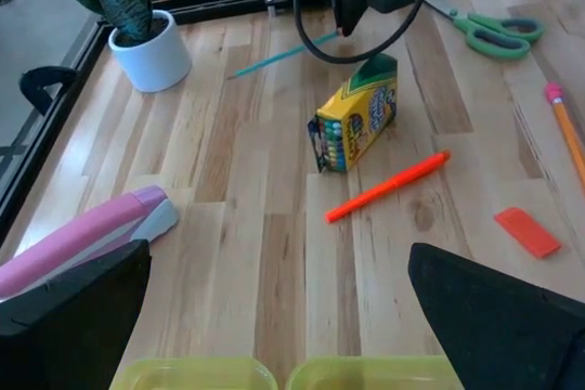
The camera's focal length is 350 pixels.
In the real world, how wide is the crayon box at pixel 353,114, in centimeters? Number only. 12.5
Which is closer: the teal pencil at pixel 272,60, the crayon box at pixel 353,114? crayon box
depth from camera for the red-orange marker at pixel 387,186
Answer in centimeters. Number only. 35.3
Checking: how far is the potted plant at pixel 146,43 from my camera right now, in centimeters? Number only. 48.2
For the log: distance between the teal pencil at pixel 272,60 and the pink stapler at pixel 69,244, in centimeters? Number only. 37.4
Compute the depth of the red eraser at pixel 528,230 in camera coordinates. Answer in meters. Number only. 0.308
